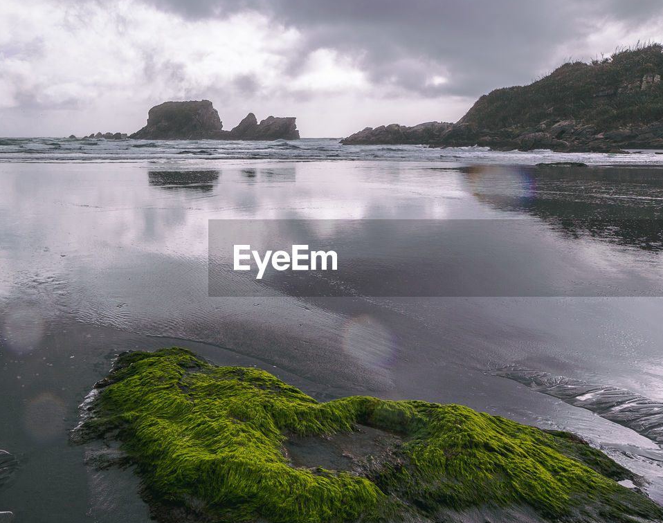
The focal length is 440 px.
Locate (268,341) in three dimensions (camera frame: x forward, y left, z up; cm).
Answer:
(462, 65, -83)

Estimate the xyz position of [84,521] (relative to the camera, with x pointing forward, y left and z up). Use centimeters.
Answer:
(238, 130, -138)

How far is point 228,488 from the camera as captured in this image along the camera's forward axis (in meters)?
2.52

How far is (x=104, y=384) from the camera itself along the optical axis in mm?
3687

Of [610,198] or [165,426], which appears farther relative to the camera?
[610,198]

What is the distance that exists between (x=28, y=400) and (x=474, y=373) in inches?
144

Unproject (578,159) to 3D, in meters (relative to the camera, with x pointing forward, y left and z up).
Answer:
(31.52, -17.89, 7.40)

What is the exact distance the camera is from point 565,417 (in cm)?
338

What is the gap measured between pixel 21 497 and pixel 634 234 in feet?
34.1

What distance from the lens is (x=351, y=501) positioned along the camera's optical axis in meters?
2.45

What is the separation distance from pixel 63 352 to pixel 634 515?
181 inches

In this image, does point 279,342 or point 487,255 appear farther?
point 487,255

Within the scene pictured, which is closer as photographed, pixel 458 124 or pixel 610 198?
pixel 610 198

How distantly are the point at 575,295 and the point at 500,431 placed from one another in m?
3.44

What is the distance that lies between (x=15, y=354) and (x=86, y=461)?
1969mm

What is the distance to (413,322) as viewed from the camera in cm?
503

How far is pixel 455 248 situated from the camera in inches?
319

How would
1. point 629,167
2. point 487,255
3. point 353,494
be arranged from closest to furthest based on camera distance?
1. point 353,494
2. point 487,255
3. point 629,167

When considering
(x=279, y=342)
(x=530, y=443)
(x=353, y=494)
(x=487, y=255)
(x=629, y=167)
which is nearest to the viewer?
(x=353, y=494)

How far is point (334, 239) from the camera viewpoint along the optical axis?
880cm

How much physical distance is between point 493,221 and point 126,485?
382 inches

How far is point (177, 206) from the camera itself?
39.5 ft

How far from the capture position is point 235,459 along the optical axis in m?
2.67
